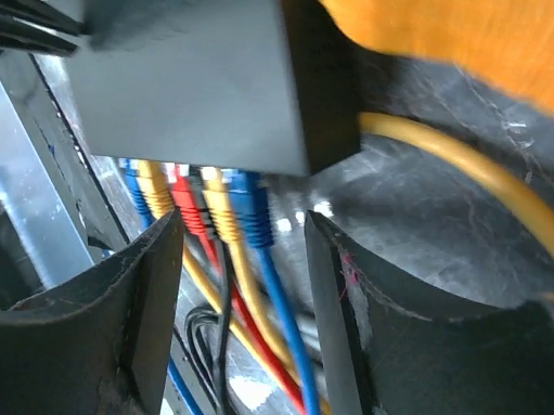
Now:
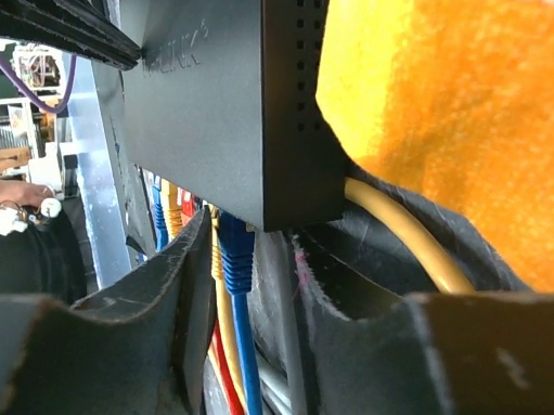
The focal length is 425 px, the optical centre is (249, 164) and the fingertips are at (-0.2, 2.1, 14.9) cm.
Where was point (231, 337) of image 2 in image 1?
[257, 296]
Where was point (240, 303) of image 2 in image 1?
[266, 258]
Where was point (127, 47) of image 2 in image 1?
[70, 31]
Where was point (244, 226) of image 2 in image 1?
[257, 183]
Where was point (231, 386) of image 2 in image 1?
[267, 349]
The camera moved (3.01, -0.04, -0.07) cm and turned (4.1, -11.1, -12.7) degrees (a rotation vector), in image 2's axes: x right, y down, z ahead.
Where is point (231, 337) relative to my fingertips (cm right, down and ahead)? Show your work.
In image 1: (257, 296)
Lens distortion: small
With the camera's turn undone = (257, 296) rotated by (-4.1, 11.1, 12.7) degrees = (307, 340)
Parallax in x = 307 - 231 = 76 px
Pixels from centre = 307 - 249 = 58 px
Depth = (focal length * move right - pixels from centre * move ahead) / parallax = (425 * 3.01 - 58 * (-0.07)) / 76 = (1279.25 - (-4.06)) / 76 = 1283.31 / 76 = 16.9 cm
Right of the camera = (x - centre x) * depth / focal length = (231 - 249) * 16.9 / 425 = -0.7 cm
Down from the camera = (y - centre y) * depth / focal length = (337 - 164) * 16.9 / 425 = 6.9 cm
Offset = (right, down, depth) - fingertips = (-0.7, 6.9, 16.9) - (-0.2, 2.1, 14.9) = (-0.5, 4.8, 2.0) cm
Is that point where the fingertips would close? no
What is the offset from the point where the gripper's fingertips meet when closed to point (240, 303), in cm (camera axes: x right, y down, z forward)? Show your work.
In image 1: (266, 258)
Lens distortion: small
With the camera's turn undone = (266, 258) rotated by (-4.1, 11.1, 12.7) degrees = (325, 304)
Parallax in x = 325 - 240 = 85 px
Pixels from centre = 325 - 249 = 76 px
Depth = (focal length * move right - pixels from centre * move ahead) / parallax = (425 * 3.01 - 76 * (-0.07)) / 85 = (1279.25 - (-5.32)) / 85 = 1284.57 / 85 = 15.1 cm
Right of the camera = (x - centre x) * depth / focal length = (240 - 249) * 15.1 / 425 = -0.3 cm
Down from the camera = (y - centre y) * depth / focal length = (303 - 164) * 15.1 / 425 = 4.9 cm
Offset = (right, down, depth) - fingertips = (-0.3, 4.9, 15.1) - (-0.2, 2.1, 14.9) = (-0.1, 2.8, 0.2) cm
Is that point where the fingertips would close? no
